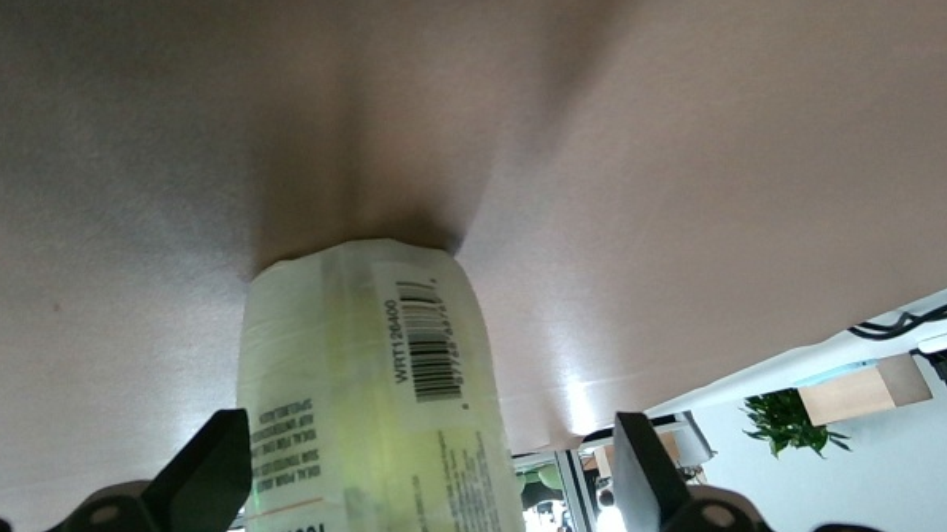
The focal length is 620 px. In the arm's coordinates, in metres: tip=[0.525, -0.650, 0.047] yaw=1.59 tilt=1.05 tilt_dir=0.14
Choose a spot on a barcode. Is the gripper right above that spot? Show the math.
Barcode: at (429, 340)
Where the gripper would land: (396, 258)
Error right in the image ≈ 0.006 m
Error up in the image ≈ 0.021 m (as if seen from straight overhead; perspective puts the point's pixel below the landing spot)
Image right, in the arm's axes = (cos(yaw), sin(yaw)) = (cos(1.59), sin(1.59)) = (-0.019, 1.000)
Image up, in the arm's axes = (-sin(yaw), cos(yaw)) = (-1.000, -0.019)
Move = error right × image right + error up × image up = 0.006 × (-0.019, 1.000) + 0.021 × (-1.000, -0.019) = (-0.021, 0.006) m
Target = tip + move = (0.525, -0.650) + (-0.021, 0.006) = (0.504, -0.644) m
Distance to move = √((-0.021)² + 0.006²) = 0.022 m
Lined up (within 0.02 m)? 0.022 ≥ 0.02, so no
